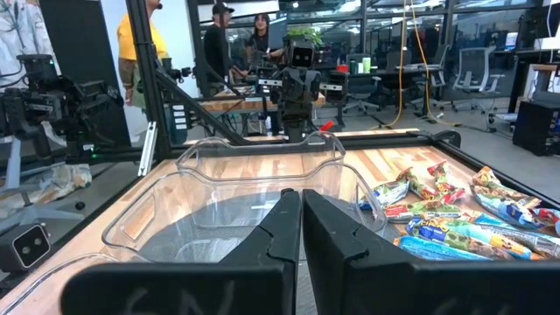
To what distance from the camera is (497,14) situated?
161.87 inches

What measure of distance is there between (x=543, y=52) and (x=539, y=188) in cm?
211.4

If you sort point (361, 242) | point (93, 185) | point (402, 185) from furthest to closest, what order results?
point (93, 185), point (402, 185), point (361, 242)

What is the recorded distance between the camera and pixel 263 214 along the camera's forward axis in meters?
0.457

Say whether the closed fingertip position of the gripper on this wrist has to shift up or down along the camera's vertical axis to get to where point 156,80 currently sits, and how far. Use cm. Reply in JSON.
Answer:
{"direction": "up", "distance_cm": 20.4}

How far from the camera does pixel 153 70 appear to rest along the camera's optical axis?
702mm

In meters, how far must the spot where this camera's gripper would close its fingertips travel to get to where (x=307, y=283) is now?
0.246

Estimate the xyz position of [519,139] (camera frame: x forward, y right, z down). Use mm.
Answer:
(3146, 2684, -168)

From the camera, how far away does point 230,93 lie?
201.5cm

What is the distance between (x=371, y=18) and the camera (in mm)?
4651

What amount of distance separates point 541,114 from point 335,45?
2964mm

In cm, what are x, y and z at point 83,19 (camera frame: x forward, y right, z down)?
(278.6, -191.8, -133.0)

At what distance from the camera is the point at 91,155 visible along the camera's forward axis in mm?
803

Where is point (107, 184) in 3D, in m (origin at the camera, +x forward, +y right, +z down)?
(2.816, -1.698, 0.293)

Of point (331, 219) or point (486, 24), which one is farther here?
point (486, 24)

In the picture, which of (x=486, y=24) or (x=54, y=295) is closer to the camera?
(x=54, y=295)

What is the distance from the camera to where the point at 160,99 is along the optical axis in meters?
0.732

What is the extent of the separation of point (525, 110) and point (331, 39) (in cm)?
290.3

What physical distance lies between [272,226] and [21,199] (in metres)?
2.824

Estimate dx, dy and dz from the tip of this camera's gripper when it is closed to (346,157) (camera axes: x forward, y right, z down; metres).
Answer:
(0.604, 0.161, -0.013)

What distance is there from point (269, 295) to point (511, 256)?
1.338 feet

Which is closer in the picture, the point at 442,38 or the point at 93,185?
the point at 93,185

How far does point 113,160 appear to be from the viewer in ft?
2.612

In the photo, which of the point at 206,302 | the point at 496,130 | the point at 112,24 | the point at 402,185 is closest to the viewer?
the point at 206,302

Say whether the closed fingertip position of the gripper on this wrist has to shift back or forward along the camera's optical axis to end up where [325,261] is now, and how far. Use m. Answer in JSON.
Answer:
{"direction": "back", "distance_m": 0.034}

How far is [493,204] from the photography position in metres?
0.427

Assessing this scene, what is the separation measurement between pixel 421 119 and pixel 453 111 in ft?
2.789
